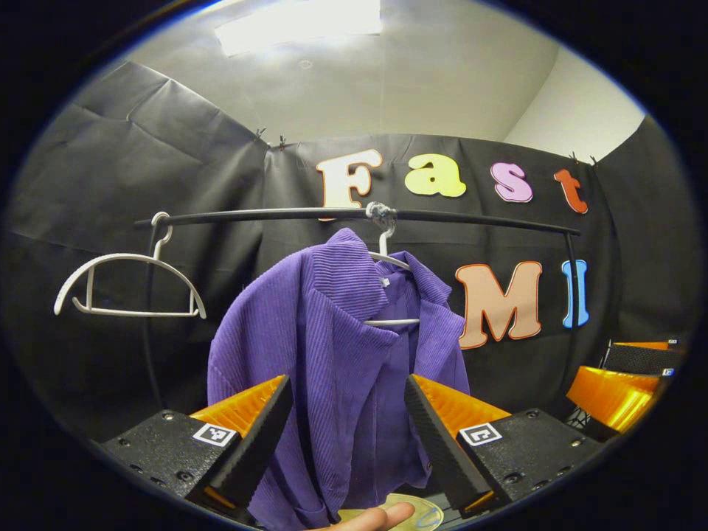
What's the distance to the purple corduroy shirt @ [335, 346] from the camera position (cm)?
19.8 cm

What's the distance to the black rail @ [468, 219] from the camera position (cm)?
33.1 cm

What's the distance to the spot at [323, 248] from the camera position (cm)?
22.0 cm

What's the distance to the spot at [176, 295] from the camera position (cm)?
47.1 cm

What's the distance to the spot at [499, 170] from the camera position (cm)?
74.7 cm

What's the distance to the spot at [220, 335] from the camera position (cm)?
14.5 cm

